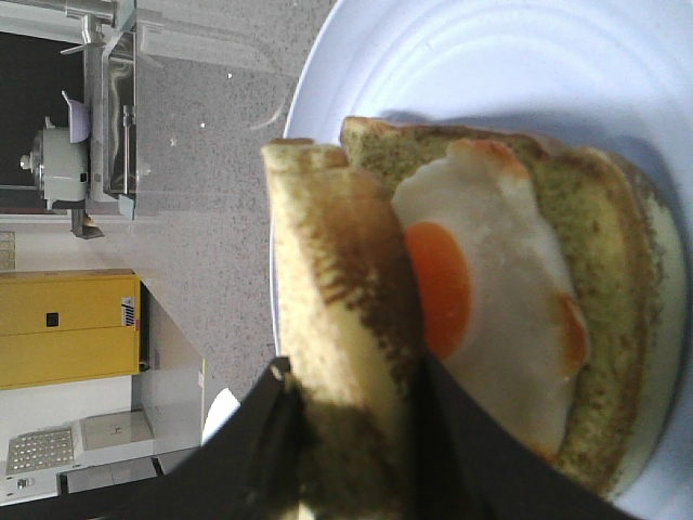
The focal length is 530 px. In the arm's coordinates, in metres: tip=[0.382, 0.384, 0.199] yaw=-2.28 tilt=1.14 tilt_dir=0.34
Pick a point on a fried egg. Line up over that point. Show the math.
Fried egg: at (487, 294)
Spot straight below the gripper: (477, 381)
Gap right in the image ≈ 0.004 m
Gap up in the image ≈ 0.021 m
Image right, in the arm's axes = (cos(yaw), sin(yaw)) = (cos(-2.28), sin(-2.28)) = (-0.651, -0.759)
Image up, in the arm's axes = (-sin(yaw), cos(yaw)) = (0.759, -0.651)
Move = gap right × image right + gap up × image up = 0.004 × (-0.651, -0.759) + 0.021 × (0.759, -0.651) = (0.013, -0.017) m
Goal = tip + move = (0.382, 0.384) + (0.013, -0.017) = (0.395, 0.367) m
Distance to move = √(0.013² + (-0.017)²) = 0.021 m
Lined up before the move (within 0.02 m)? 0.021 ≥ 0.02, so no
